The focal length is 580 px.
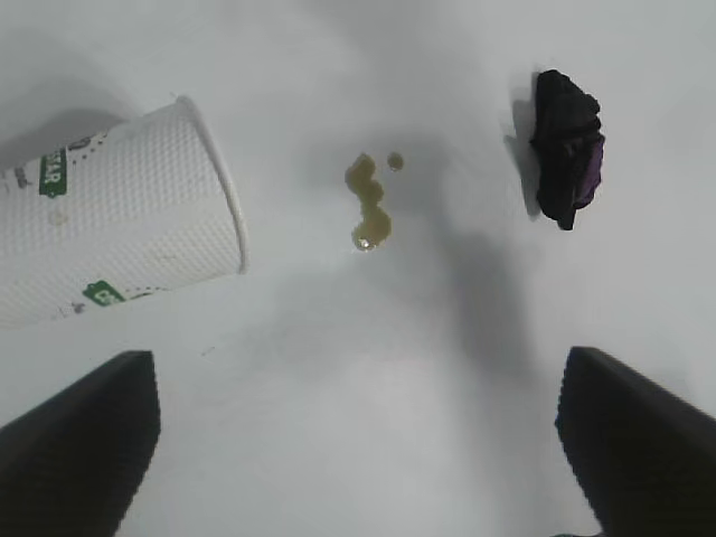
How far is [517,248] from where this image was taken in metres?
0.423

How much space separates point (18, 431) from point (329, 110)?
1.102 ft

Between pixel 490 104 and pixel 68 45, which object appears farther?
pixel 490 104

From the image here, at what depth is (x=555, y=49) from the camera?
436 mm

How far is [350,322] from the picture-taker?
39.3 cm

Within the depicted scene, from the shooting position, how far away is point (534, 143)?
1.330ft

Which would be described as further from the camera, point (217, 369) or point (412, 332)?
point (412, 332)

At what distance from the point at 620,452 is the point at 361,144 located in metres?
0.330

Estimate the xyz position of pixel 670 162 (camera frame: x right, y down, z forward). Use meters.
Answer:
(0.273, -0.082, 0.520)

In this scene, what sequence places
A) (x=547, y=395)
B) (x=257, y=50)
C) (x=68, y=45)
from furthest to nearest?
(x=547, y=395)
(x=257, y=50)
(x=68, y=45)

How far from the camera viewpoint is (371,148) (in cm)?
41.1

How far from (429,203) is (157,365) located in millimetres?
207

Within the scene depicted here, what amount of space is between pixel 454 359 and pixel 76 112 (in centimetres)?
28.7

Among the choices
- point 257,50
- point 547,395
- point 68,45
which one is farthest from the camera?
point 547,395

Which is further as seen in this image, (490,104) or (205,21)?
(490,104)

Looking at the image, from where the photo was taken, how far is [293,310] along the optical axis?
0.373 m

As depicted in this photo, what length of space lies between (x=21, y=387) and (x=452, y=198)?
284 mm

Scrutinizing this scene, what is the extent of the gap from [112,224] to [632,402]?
0.205m

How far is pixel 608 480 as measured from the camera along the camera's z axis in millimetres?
106

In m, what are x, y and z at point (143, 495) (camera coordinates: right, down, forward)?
(-0.122, 0.133, 0.320)

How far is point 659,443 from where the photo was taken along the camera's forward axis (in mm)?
89

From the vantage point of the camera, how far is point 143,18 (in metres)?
0.333

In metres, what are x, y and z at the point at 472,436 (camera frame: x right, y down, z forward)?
(0.078, 0.133, 0.422)
